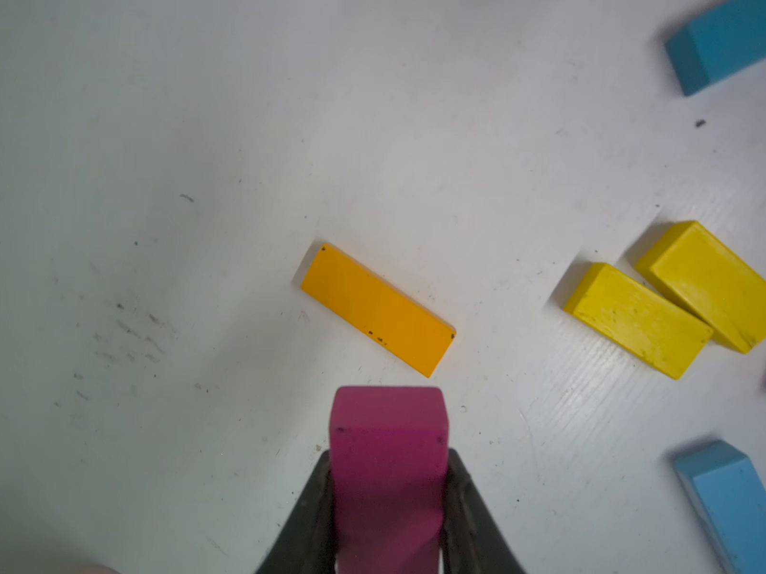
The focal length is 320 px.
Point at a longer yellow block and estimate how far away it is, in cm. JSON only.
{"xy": [392, 319], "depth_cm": 18.1}
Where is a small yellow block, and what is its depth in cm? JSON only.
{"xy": [692, 268], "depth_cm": 15.8}
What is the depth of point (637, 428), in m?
0.18
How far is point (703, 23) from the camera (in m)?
0.15
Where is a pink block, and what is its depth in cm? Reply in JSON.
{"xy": [388, 423], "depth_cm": 7.4}
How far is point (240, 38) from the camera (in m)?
0.20
